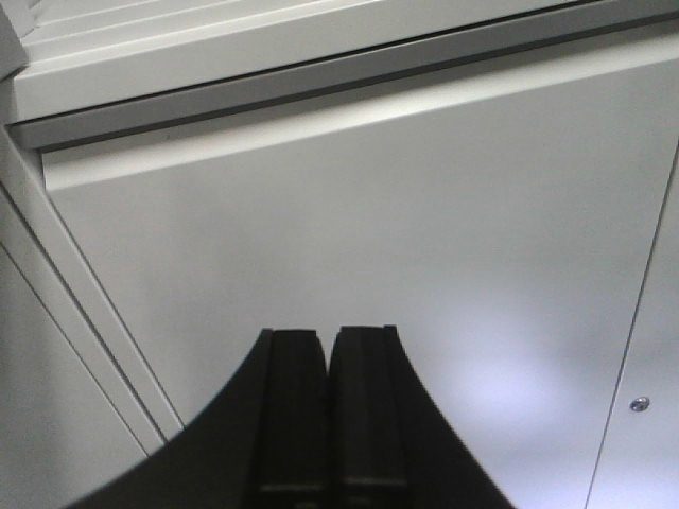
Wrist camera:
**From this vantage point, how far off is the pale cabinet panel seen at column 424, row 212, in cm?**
approx. 35.3 centimeters

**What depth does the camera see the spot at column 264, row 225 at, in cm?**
approx. 34.6 centimeters

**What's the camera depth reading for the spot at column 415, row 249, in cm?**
approx. 37.2 centimeters

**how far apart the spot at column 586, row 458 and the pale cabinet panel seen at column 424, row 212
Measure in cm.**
approx. 40.2 centimeters

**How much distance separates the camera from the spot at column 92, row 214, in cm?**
approx. 32.9 centimeters

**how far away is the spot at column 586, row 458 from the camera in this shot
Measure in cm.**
approx. 57.2 centimeters

